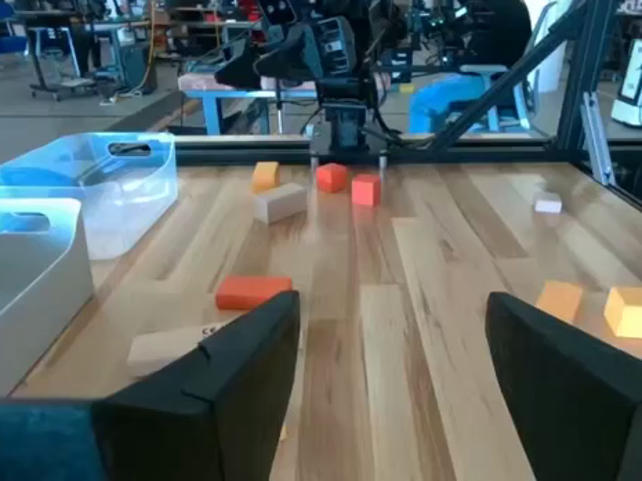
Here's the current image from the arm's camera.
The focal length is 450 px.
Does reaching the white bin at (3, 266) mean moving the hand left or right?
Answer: Left.
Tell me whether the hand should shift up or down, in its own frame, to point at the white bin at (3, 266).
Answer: To aim directly at the white bin at (3, 266), the end effector must shift, in its own frame, down.
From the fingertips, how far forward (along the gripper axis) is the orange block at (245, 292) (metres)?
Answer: 0.233 m ahead.
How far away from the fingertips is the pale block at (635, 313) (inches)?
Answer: About 11.6 in from the pale block at (635, 313).
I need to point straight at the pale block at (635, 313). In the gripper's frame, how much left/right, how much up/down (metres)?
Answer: The gripper should go 0.193 m to the right and 0.110 m down.
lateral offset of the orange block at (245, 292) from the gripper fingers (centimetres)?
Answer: Just about 10.6 cm to the left.
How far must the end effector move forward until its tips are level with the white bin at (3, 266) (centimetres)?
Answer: About 25.7 cm, forward only.
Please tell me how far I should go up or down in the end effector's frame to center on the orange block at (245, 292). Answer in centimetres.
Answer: Move the gripper 11.3 cm down.
